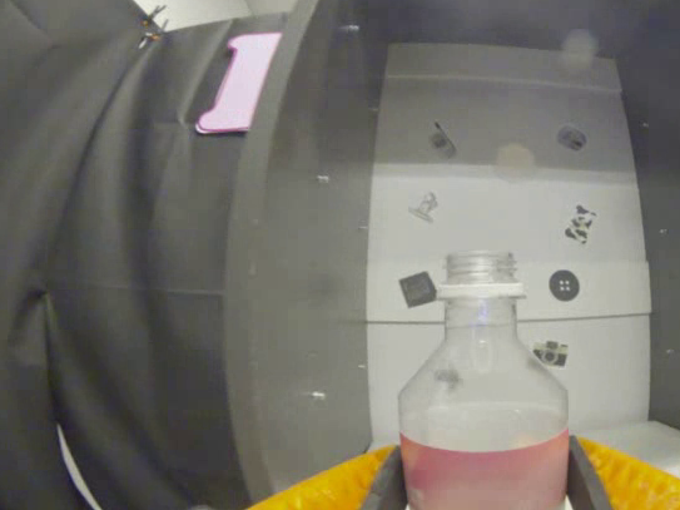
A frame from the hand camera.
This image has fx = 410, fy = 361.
- camera range to the spot at [381, 275]: 489 mm
- distance camera to the dark grey cabinet at [313, 265]: 292 mm
- camera range to the spot at [471, 243]: 471 mm
- depth reading for the spot at [412, 409]: 126 mm
